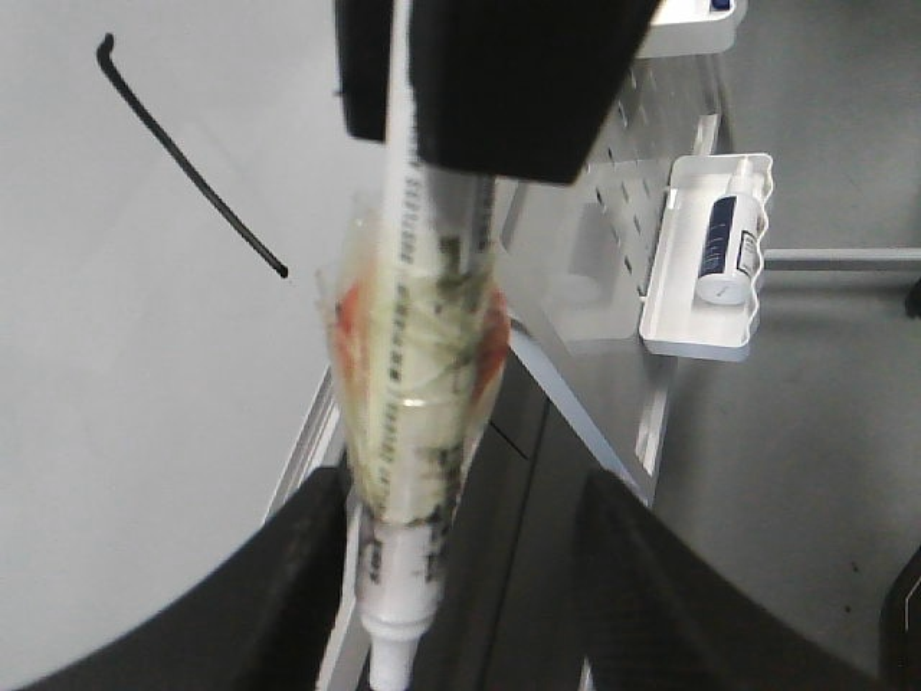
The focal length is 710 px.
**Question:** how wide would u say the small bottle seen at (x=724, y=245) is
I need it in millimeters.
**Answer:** I'd estimate 37 mm.

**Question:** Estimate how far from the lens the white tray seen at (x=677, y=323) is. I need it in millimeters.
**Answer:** Looks like 579 mm.

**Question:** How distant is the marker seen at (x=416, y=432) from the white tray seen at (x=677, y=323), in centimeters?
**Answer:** The distance is about 51.1 cm.

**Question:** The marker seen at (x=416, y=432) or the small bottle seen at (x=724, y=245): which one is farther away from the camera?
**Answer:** The small bottle is farther.

